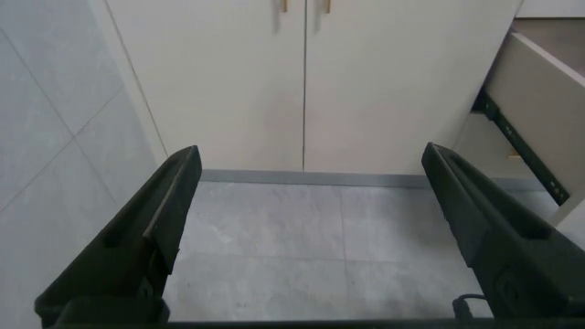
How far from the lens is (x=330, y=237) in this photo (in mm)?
907

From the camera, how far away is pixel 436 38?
0.632m

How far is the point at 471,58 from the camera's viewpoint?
25.81 inches

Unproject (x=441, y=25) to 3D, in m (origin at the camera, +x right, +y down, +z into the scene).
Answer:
(0.313, -0.298, 0.610)

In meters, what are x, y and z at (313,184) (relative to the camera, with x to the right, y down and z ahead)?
(0.078, 0.057, 1.071)

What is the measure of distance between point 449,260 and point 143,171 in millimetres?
915

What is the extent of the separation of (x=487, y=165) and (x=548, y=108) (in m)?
0.383

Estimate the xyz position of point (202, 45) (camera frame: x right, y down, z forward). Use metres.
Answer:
(-0.203, -0.281, 0.674)

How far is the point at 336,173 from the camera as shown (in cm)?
94.5

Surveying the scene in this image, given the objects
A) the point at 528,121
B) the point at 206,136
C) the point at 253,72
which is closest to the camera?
the point at 528,121

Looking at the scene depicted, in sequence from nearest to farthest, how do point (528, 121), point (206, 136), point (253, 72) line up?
1. point (528, 121)
2. point (253, 72)
3. point (206, 136)

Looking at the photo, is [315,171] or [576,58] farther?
[315,171]

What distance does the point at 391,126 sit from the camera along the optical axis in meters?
0.804

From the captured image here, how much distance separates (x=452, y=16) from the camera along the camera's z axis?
0.597 m

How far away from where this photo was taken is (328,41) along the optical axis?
65.1 cm

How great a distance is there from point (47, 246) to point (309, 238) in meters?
0.626

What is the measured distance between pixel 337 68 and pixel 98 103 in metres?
0.552

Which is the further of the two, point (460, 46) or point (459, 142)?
point (459, 142)

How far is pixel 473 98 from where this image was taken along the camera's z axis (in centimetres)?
72.4

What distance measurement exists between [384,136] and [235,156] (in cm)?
44.6

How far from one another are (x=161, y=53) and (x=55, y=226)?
430mm

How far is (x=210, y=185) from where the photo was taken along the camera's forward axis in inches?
42.43

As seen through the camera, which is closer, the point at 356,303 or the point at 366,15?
the point at 366,15
